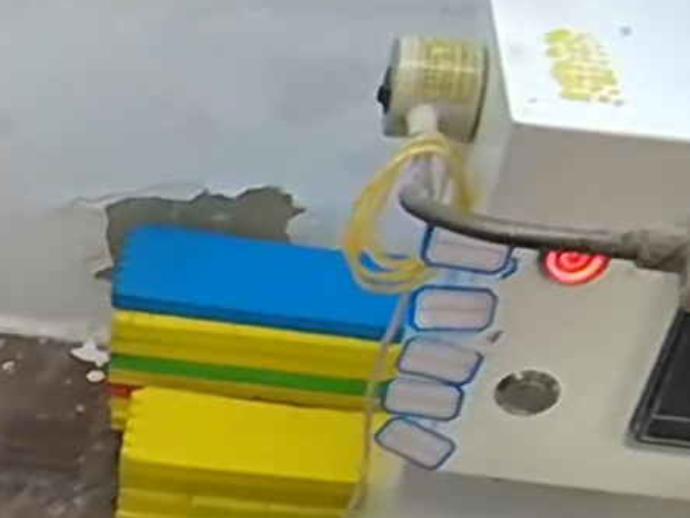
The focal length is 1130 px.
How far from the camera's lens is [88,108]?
0.63 meters

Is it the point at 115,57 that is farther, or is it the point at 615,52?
the point at 115,57

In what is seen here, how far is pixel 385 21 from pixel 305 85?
0.181 ft

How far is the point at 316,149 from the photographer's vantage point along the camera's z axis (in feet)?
2.12

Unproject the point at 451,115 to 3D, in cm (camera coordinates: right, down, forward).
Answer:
(3.5, -4.8, 38.8)

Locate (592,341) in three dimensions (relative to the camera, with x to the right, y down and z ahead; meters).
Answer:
(0.080, 0.027, 0.386)

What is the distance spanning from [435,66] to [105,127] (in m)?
0.30

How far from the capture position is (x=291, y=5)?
1.945 feet

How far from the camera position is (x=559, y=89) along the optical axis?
0.35m

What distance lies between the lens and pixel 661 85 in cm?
35.9

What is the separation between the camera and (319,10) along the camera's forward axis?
595mm

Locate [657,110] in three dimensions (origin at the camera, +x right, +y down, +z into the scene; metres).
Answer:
(0.090, -0.043, 0.348)

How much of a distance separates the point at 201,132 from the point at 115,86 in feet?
0.18

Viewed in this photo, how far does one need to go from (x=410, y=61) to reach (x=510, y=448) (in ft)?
0.47

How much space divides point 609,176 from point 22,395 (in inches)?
17.05

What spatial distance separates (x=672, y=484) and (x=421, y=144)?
0.16 meters

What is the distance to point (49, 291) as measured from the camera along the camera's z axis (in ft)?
2.33

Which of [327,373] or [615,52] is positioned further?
[327,373]

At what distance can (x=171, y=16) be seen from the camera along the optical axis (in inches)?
23.50

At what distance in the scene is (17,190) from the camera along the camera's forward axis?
66.2cm
